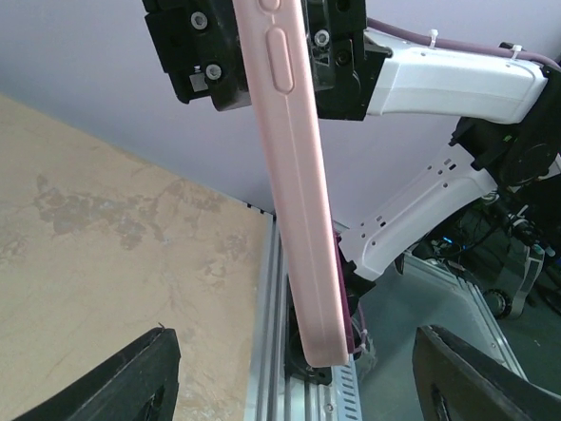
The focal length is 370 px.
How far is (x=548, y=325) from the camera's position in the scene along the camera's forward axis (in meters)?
2.822

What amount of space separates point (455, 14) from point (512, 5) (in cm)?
8.9

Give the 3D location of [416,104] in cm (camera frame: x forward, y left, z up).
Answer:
(31.8, -11.8, 9.2)

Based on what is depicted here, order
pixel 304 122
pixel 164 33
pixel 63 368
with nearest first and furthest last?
pixel 304 122 → pixel 164 33 → pixel 63 368

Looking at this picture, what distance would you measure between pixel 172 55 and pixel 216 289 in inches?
16.07

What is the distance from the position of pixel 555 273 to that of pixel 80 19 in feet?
13.548

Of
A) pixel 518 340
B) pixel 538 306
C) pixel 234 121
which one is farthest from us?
pixel 538 306

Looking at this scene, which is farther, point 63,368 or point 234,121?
point 234,121

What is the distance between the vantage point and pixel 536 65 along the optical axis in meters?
0.343

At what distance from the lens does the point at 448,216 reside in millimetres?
450

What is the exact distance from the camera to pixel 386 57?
0.919ft

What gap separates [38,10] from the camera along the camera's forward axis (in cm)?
62.3

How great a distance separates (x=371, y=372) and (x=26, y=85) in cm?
78.1

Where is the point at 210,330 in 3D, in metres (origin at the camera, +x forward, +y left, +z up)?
(0.484, 0.091, -0.156)

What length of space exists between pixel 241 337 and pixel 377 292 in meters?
0.343

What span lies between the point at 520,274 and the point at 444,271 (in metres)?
0.979

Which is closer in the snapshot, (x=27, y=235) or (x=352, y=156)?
(x=27, y=235)

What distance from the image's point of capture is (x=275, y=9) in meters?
0.066

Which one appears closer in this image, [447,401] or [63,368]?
[447,401]

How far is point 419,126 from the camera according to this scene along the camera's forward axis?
2.393 ft

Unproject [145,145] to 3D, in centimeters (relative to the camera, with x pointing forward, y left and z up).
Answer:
(74.7, 26.8, 12.9)

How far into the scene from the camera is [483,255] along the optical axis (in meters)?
2.612

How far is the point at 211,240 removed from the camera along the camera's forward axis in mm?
614
